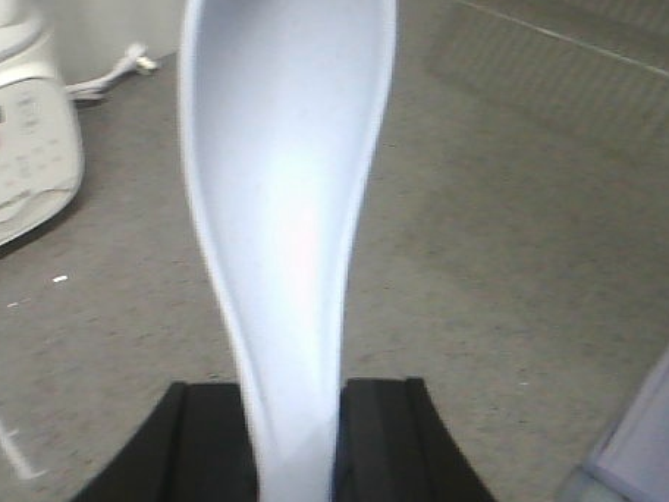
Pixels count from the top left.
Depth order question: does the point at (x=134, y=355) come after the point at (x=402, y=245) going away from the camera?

Nope.

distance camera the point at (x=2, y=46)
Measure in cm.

55.4 cm.

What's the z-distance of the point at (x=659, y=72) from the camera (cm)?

92.5 cm.

